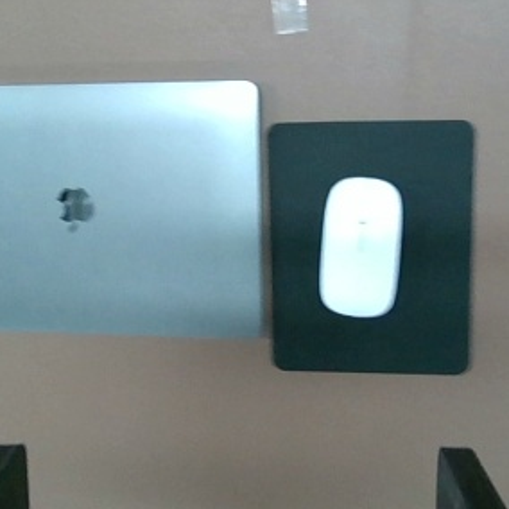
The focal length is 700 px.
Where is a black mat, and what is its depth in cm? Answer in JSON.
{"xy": [434, 167], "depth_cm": 54.1}
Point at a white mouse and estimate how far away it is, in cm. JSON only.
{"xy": [362, 246], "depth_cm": 55.5}
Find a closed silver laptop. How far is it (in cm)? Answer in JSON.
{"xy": [79, 207], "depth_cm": 57.1}
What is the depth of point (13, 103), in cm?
56.3
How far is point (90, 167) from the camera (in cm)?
56.4
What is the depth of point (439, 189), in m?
0.543
